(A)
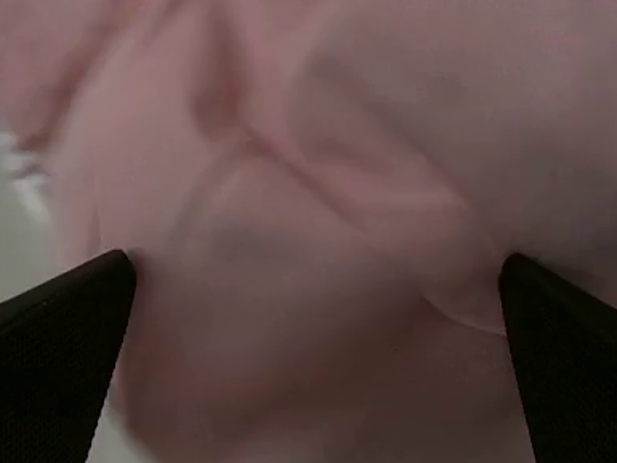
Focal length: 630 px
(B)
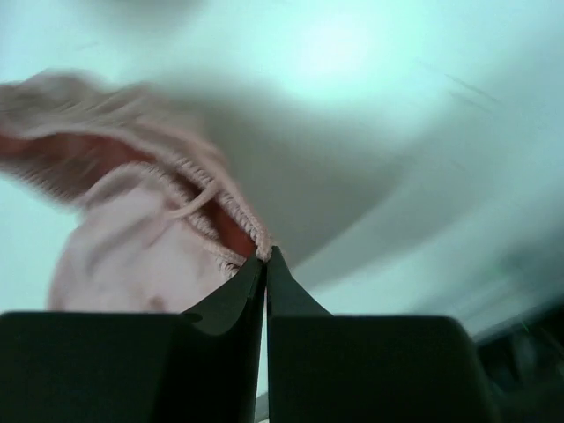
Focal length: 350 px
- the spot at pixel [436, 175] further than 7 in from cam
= Yes
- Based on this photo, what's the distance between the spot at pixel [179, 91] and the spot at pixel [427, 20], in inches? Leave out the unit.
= 10.1
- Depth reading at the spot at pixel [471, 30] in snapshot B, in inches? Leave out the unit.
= 10.4
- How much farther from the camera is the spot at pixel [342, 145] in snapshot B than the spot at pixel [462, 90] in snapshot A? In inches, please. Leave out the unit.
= 7.9
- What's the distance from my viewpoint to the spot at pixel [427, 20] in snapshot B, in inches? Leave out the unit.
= 10.7
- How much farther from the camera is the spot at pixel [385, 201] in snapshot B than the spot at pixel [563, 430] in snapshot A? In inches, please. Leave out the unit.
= 8.7
